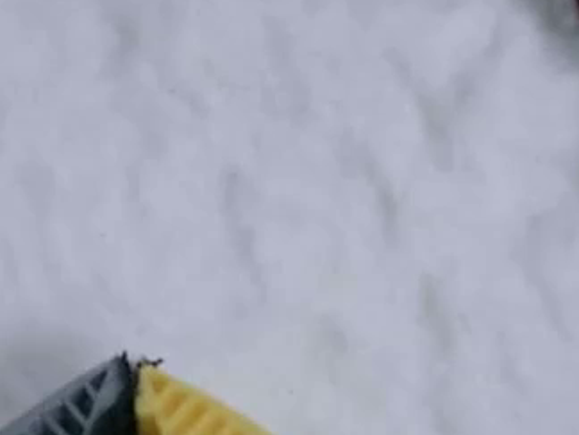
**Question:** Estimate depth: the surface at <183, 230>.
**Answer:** about 139 mm

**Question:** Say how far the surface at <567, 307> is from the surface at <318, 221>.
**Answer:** about 42 mm

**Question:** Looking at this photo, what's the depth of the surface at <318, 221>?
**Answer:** about 141 mm

